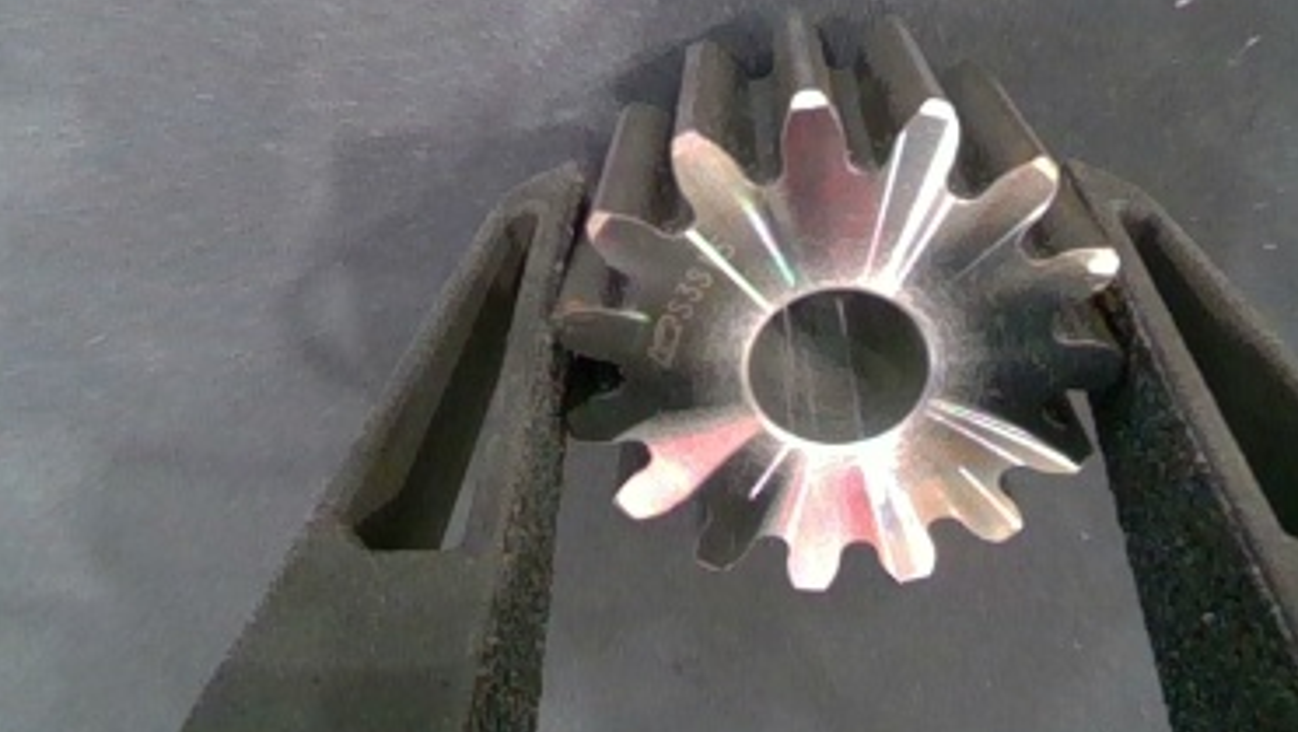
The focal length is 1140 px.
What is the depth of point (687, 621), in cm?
17.1
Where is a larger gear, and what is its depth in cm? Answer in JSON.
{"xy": [823, 306], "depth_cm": 10.5}
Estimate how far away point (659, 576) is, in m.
0.167
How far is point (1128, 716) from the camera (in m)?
0.177
